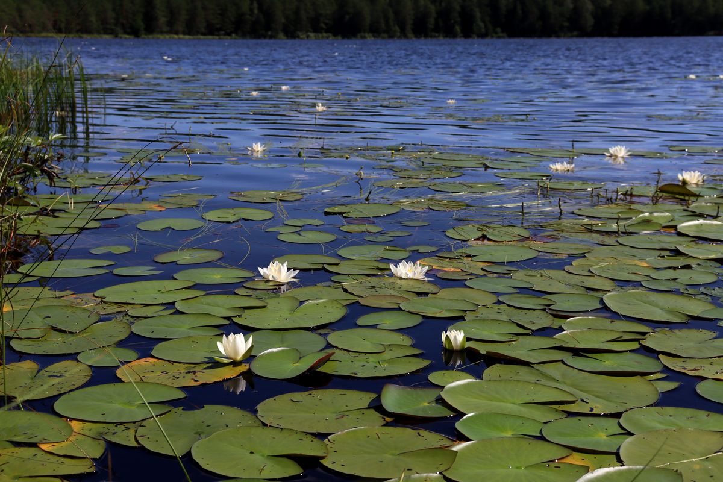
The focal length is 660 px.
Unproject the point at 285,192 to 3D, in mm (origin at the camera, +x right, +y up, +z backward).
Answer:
(-541, 344, -4691)

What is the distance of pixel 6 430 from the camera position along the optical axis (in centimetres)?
166

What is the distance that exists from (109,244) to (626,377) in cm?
255

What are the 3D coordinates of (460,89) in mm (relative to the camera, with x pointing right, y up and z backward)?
(2214, 3385, -14773)

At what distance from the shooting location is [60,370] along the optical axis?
79.8 inches

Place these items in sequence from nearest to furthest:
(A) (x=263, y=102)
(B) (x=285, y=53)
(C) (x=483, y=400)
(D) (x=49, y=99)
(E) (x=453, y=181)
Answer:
(C) (x=483, y=400) < (E) (x=453, y=181) < (D) (x=49, y=99) < (A) (x=263, y=102) < (B) (x=285, y=53)

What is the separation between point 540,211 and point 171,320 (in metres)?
2.59

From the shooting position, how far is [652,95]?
1302cm

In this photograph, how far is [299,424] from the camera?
1737mm

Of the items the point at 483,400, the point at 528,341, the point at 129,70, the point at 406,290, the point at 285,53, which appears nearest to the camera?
the point at 483,400

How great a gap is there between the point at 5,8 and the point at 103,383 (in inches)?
695

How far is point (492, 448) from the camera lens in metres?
1.60

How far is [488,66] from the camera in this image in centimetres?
2350

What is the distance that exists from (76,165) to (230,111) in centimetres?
460

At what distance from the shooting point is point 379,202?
442 cm

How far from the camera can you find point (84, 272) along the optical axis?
2.94 m

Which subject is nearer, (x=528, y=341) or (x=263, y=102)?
(x=528, y=341)

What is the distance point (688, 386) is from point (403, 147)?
16.1 feet

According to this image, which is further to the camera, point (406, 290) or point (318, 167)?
point (318, 167)

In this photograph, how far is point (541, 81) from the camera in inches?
666

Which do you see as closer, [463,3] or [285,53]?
[285,53]

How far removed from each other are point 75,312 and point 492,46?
145 feet

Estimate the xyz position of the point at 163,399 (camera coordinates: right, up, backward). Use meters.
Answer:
(-0.56, -0.44, -1.85)
